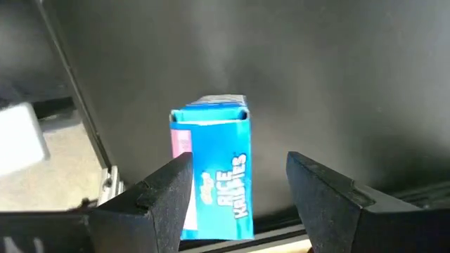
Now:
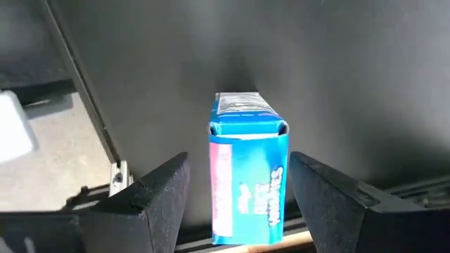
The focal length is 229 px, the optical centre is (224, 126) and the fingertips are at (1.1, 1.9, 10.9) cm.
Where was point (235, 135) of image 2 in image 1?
[195, 122]
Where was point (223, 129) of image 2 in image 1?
[184, 116]
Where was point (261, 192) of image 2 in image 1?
[223, 180]
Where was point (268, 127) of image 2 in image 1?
[228, 113]
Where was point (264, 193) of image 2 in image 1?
[226, 182]
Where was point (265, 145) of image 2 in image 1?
[224, 131]
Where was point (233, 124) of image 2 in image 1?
[194, 111]
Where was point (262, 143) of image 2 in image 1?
[221, 128]
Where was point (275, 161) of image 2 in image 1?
[236, 147]
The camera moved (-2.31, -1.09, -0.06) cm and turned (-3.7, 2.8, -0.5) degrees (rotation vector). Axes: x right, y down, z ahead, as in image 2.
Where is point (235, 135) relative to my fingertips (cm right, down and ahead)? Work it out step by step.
Same point in image 1: (195, 122)
Lens distortion: small
With the camera's turn undone = (195, 122) rotated by (3.7, -2.8, 0.5) degrees = (184, 107)
Disparity in x = 184 − 235 = -51 px
Pixels from centre = 184 − 224 = -40 px
Depth = (focal length × move right − pixels from centre × move ahead) ÷ disparity = (229 × (-2.31) − (-40) × (-0.06)) ÷ (-51) = (-528.99 − 2.4) ÷ (-51) = -531.39 ÷ (-51) = 10.4 cm
Right of the camera = (x − centre x) × depth ÷ focal length = (235 − 224) × 10.4 ÷ 229 = 0.5 cm
Down from the camera = (y − centre y) × depth ÷ focal length = (135 − 126) × 10.4 ÷ 229 = 0.4 cm
Offset = (right, down, depth) − fingertips = (0.5, 0.4, 10.4) − (1.1, 1.9, 10.9) = (-0.6, -1.5, -0.5) cm
Between the fingers? maybe
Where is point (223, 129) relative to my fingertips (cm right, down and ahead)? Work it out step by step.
Same point in image 1: (184, 116)
Lens distortion: small
With the camera's turn undone = (184, 116) rotated by (3.7, -2.8, 0.5) degrees = (172, 101)
Disparity in x = 172 − 223 = -51 px
Pixels from centre = 172 − 224 = -52 px
Depth = (focal length × move right − pixels from centre × move ahead) ÷ disparity = (229 × (-2.31) − (-52) × (-0.06)) ÷ (-51) = (-528.99 − 3.12) ÷ (-51) = -532.11 ÷ (-51) = 10.4 cm
Right of the camera = (x − centre x) × depth ÷ focal length = (223 − 224) × 10.4 ÷ 229 = 0.0 cm
Down from the camera = (y − centre y) × depth ÷ focal length = (129 − 126) × 10.4 ÷ 229 = 0.1 cm
Offset = (right, down, depth) − fingertips = (0.0, 0.1, 10.4) − (1.1, 1.9, 10.9) = (-1.1, -1.8, -0.5) cm
Between the fingers? maybe
